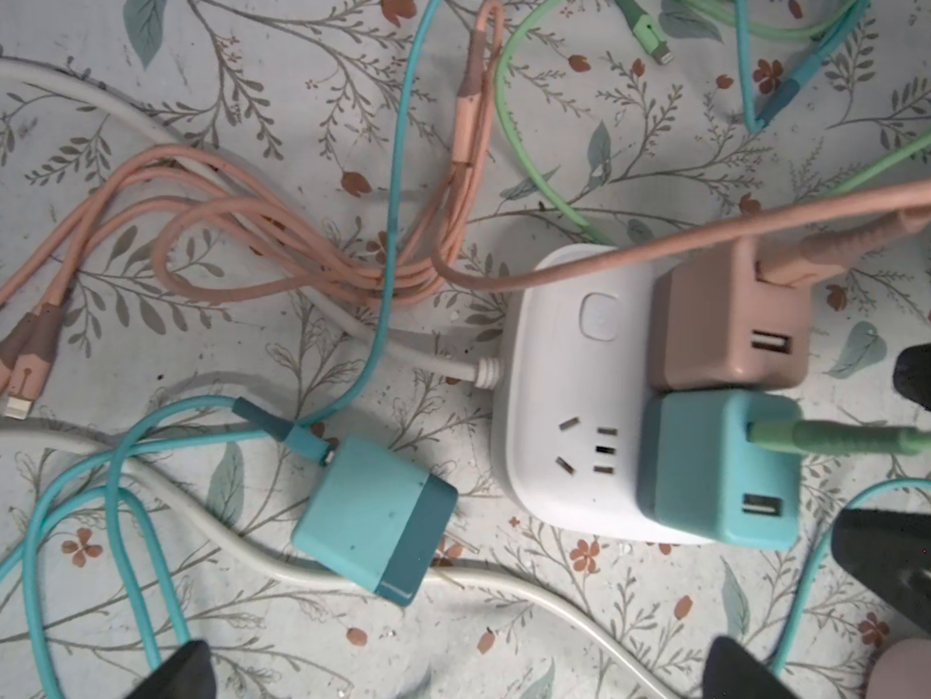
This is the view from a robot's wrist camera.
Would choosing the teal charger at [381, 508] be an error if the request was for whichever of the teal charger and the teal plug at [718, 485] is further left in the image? No
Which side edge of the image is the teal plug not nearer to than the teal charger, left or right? Left
